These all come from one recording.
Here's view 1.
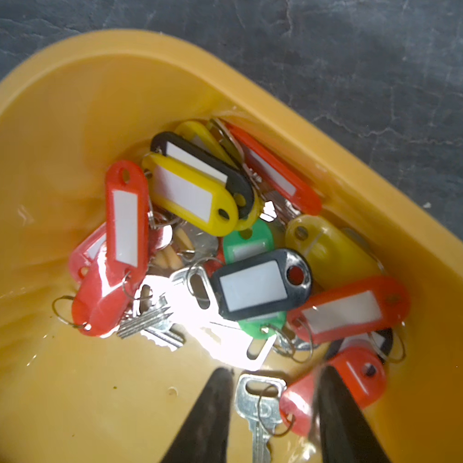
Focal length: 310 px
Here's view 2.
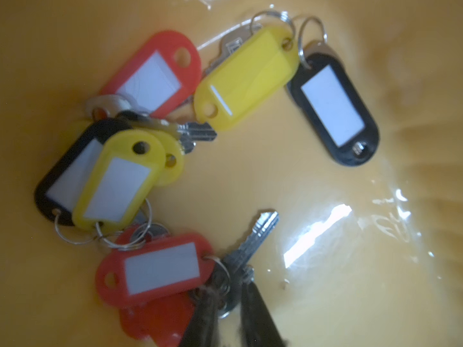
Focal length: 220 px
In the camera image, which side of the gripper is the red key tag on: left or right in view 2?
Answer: left
